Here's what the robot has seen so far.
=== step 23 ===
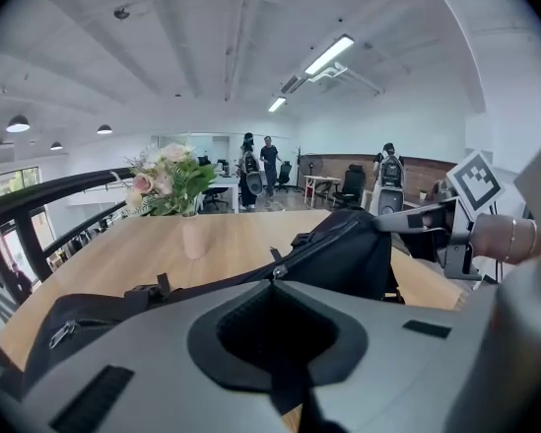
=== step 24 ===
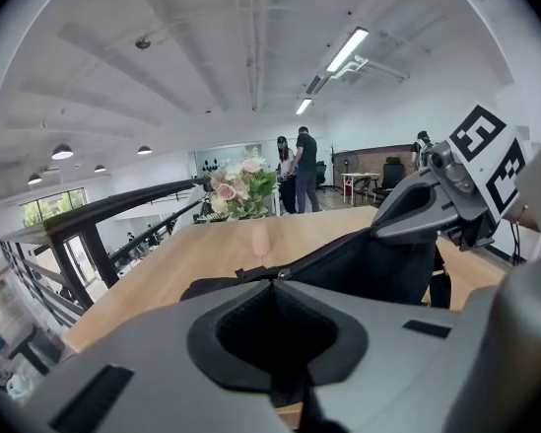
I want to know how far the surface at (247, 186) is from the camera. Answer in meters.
0.36 meters
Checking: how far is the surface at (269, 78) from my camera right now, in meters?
3.01 meters
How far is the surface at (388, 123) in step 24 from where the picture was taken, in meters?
2.43 meters
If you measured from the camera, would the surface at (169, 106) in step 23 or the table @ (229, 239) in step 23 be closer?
the table @ (229, 239) in step 23
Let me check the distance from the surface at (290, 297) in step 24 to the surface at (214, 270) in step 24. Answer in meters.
0.39 meters
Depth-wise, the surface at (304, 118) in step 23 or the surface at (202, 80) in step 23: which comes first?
the surface at (202, 80) in step 23
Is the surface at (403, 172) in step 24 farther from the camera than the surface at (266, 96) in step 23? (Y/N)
N
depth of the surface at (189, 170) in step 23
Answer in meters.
0.30 meters
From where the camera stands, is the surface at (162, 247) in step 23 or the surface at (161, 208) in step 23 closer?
the surface at (161, 208) in step 23
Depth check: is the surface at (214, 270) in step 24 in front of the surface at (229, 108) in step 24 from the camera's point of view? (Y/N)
Y
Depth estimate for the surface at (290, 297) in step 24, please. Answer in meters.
0.09 meters
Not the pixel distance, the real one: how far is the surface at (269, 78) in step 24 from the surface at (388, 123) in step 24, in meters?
3.15 meters
